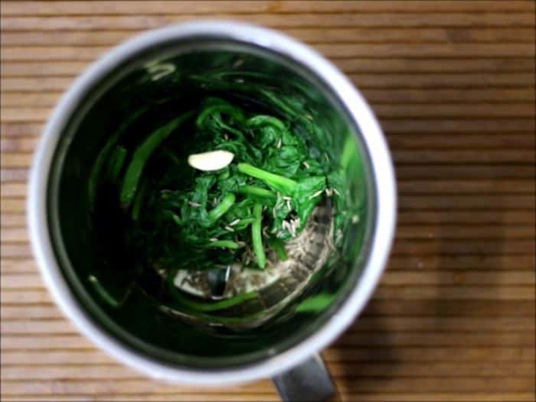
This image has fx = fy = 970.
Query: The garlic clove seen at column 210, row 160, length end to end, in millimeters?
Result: 22 mm
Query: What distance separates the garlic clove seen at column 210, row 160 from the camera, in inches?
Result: 18 in
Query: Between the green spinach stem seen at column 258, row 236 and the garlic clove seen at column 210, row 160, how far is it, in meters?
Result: 0.04 m
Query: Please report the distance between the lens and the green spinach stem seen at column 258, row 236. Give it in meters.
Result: 0.46 m
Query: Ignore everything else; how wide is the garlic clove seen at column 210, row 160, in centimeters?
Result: 1 cm
